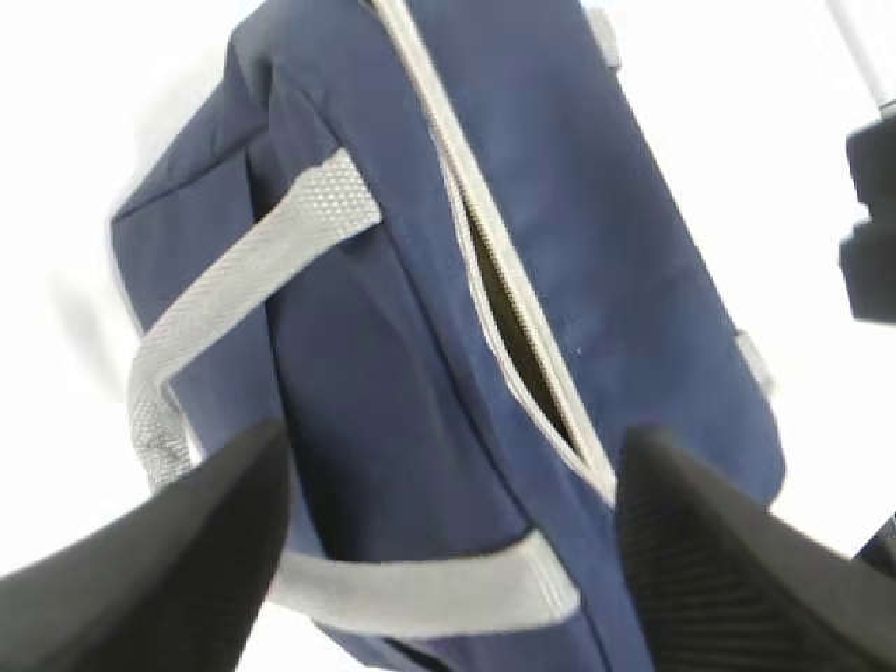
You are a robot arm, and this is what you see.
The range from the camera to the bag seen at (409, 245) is 0.136 m.
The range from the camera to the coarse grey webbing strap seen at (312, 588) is 0.189 m.
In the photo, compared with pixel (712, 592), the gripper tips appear higher.
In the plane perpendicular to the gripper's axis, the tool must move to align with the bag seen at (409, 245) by 0.010 m left and 0.037 m up.
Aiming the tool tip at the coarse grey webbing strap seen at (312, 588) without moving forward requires 0.039 m left and 0.065 m down.
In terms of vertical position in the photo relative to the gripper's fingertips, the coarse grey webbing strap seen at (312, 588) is further down.
